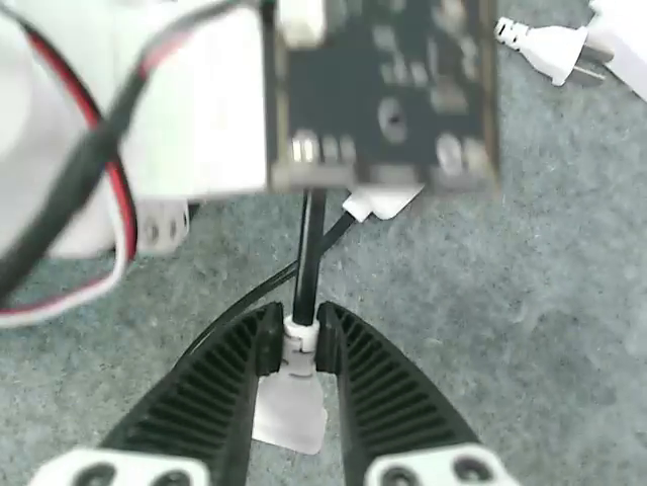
Looking through the camera, point [254, 281] is about 20.6cm away.
With point [196, 410] set to zero depth, point [610, 472] sits at 12.9cm.
Out of point [254, 386] and point [80, 326], the one further from the camera is point [80, 326].
The camera is separated from point [534, 378] by 21.4cm.
The z-distance from the camera to point [593, 422] is 21.6cm.
The distance from point [593, 422] to point [254, 386] is 19.1cm.
